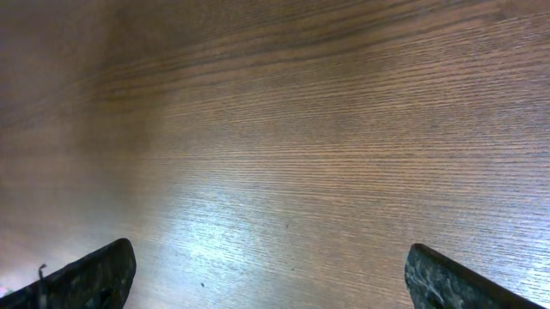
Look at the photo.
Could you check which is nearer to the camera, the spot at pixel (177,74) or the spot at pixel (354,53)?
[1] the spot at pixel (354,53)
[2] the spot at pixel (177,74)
1
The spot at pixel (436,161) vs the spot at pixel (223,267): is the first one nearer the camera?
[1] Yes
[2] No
1
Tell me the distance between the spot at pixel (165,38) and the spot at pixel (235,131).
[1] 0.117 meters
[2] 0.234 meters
1
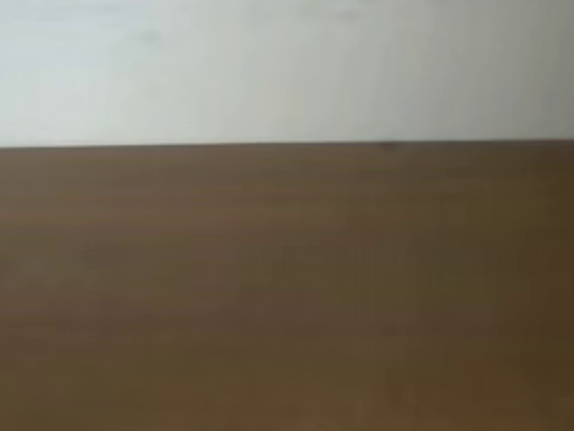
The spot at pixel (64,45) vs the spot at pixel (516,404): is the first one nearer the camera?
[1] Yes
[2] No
2
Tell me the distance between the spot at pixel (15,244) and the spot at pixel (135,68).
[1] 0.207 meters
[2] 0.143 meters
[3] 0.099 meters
1
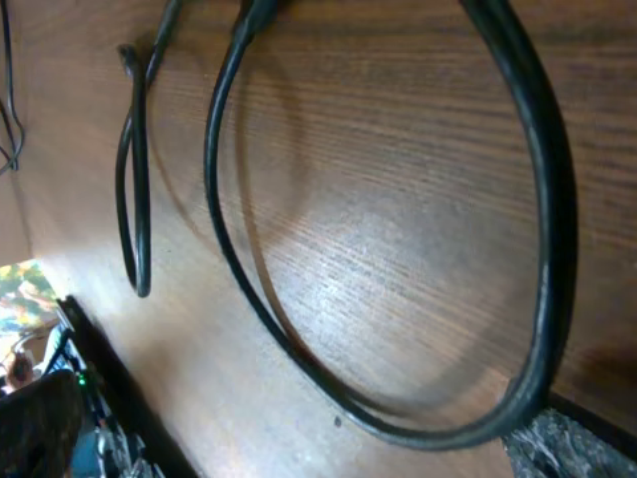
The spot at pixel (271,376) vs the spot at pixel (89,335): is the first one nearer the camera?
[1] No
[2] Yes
2
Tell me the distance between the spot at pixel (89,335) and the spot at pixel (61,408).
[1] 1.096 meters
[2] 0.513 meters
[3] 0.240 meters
2
